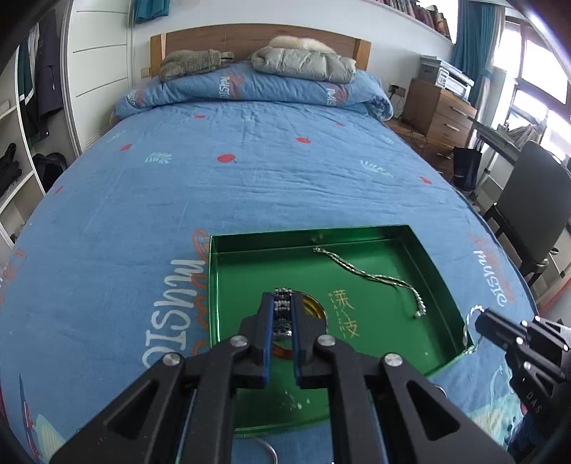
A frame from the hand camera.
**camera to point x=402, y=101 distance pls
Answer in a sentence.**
The camera is 137.6 cm from point x=402, y=101.

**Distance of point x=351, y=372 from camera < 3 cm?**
No

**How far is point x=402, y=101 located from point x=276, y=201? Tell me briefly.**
Best guess: 181.5 cm.

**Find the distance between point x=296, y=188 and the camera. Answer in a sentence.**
It's about 40.9 cm away.

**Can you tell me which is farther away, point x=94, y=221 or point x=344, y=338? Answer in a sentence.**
The farther one is point x=94, y=221.

